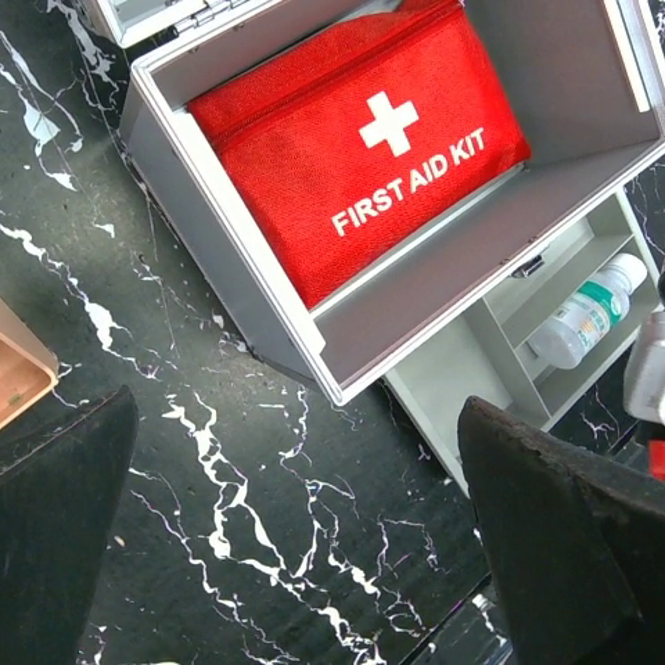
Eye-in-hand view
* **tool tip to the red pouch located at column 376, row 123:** 225 millimetres
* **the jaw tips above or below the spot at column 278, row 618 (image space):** Above
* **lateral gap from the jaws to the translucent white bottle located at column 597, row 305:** Right 216 millimetres
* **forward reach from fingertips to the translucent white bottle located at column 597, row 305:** 189 millimetres
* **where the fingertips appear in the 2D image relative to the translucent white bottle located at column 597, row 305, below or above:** Below
